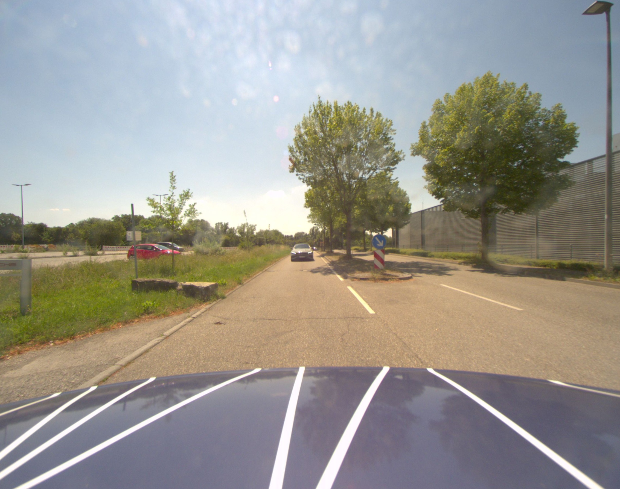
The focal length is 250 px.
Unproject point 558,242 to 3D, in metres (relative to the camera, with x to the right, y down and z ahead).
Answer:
(20.41, -0.18, 21.17)

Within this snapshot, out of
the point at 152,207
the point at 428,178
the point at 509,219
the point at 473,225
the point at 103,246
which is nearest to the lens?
the point at 152,207

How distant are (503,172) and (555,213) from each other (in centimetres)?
1514

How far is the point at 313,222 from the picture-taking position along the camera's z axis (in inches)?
1828

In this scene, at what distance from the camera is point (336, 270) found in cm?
1323

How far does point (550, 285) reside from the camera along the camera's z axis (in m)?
7.96

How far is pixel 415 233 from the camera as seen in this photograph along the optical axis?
159ft

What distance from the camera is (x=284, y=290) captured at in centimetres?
861

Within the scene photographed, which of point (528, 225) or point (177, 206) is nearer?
point (177, 206)

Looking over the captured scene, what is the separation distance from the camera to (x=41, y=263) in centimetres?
1823

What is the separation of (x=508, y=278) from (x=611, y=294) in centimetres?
265

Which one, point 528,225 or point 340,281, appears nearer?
point 340,281

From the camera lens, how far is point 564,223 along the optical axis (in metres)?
20.6

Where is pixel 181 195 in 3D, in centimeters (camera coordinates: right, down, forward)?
(-597, -227, 1133)

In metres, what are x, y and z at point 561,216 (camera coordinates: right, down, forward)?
(20.25, -2.28, 20.73)

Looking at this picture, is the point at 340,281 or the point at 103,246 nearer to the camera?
the point at 340,281

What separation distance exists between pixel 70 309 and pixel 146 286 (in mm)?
1539

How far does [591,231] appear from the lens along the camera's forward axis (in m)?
18.7

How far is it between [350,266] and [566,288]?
8.12 metres

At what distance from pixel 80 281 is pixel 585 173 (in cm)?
3046

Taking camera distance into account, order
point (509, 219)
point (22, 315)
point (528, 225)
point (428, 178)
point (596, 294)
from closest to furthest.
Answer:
point (22, 315) → point (596, 294) → point (428, 178) → point (528, 225) → point (509, 219)

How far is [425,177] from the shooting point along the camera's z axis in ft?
50.8

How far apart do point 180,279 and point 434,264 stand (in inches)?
526
